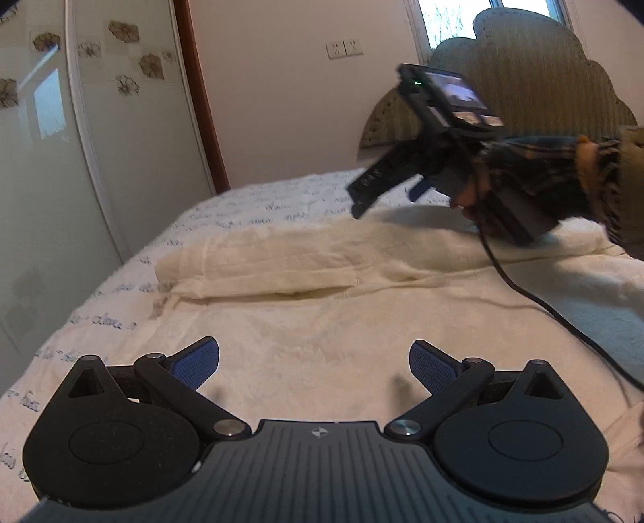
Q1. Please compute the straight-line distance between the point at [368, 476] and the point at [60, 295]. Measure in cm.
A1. ~81.2cm

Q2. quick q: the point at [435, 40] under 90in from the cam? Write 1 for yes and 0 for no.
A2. 1

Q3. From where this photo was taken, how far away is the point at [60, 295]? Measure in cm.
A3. About 53.6cm.

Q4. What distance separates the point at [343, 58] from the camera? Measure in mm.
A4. Its depth is about 1208mm.

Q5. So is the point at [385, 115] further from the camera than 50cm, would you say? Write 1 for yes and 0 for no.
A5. 1

